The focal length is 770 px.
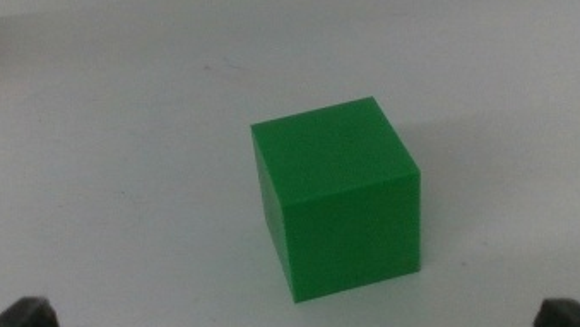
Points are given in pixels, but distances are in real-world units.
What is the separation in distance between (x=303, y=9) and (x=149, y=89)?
0.117 meters

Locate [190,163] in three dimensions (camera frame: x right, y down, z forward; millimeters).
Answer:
(-48, 0, 368)

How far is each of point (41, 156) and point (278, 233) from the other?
6.09 inches

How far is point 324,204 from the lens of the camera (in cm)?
26.7

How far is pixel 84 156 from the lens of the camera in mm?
382

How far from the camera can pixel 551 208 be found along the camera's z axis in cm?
32.1

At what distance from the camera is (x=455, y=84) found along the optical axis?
0.398m

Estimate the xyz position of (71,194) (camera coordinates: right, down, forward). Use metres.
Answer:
(-0.103, 0.015, 0.359)

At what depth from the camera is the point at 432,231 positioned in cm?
31.7

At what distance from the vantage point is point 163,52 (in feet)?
1.494

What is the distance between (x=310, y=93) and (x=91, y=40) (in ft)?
0.520

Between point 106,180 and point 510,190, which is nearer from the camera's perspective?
point 510,190

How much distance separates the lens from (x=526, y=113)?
0.372 m

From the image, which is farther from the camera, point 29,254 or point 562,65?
point 562,65

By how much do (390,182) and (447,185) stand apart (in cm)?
7.7

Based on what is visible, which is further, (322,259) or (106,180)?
(106,180)

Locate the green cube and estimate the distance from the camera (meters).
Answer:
(337,197), 0.267 meters

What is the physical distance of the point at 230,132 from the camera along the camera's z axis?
1.263 feet
